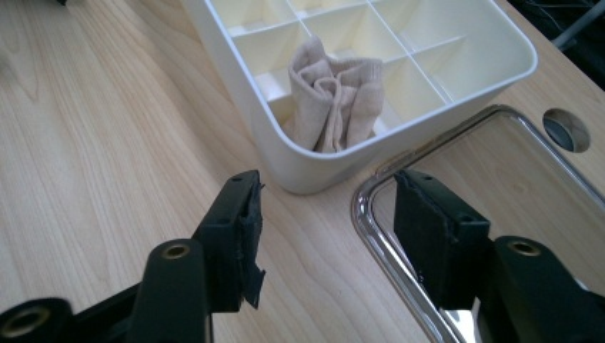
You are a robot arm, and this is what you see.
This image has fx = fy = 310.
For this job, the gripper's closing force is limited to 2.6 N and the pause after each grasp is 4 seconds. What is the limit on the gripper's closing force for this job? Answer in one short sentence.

The closing force is limited to 2.6 N.

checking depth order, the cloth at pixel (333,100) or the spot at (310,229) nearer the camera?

Of the two, the cloth at pixel (333,100) and the spot at (310,229), the one nearest the camera is the cloth at pixel (333,100).

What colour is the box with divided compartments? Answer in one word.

White

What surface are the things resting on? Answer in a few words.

A light wood-grain tabletop

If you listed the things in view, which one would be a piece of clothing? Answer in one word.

Sock

